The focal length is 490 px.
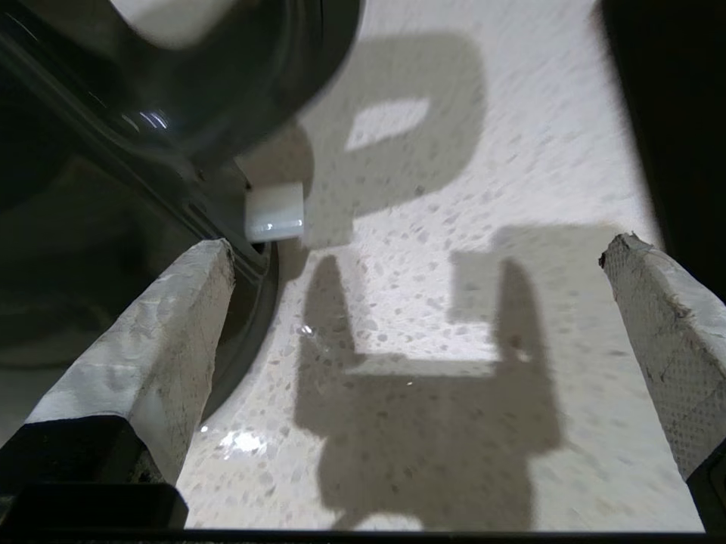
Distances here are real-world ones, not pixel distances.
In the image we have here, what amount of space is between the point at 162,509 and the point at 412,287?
0.131 m

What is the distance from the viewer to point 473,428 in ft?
0.536

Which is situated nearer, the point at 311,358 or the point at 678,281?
the point at 678,281

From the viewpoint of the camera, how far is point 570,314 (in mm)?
172

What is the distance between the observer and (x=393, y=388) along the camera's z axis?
0.172 meters

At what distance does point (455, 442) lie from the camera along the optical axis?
0.163 m

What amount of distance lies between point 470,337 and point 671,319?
8.8cm

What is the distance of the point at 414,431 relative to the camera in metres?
0.166

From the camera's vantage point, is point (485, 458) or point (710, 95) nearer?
point (485, 458)

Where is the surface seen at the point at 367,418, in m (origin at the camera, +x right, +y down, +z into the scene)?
(0.002, 0.051, 0.169)

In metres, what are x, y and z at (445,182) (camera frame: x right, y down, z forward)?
(0.034, -0.036, 0.199)

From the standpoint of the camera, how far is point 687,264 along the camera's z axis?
0.557 feet

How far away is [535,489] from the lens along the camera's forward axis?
15.4 centimetres

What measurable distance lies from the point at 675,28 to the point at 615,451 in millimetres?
181

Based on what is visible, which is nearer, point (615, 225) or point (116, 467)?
point (116, 467)

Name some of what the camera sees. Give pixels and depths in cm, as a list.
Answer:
- white speckled bench [436,190]: 19.8 cm

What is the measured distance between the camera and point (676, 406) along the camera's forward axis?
8.8cm

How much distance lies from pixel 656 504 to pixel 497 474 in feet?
0.159
